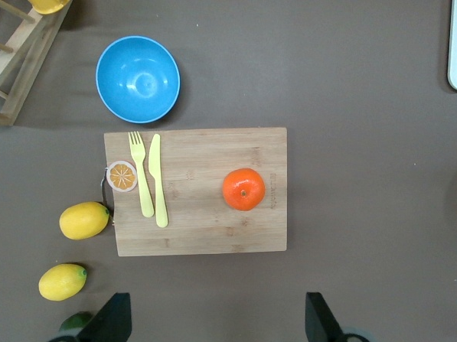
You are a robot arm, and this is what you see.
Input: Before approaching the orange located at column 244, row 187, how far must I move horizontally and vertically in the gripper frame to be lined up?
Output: Right 2.2 cm, then up 3.1 cm.
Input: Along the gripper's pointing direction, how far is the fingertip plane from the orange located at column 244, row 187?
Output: 33.5 cm.
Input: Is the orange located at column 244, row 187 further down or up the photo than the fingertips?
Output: Up.
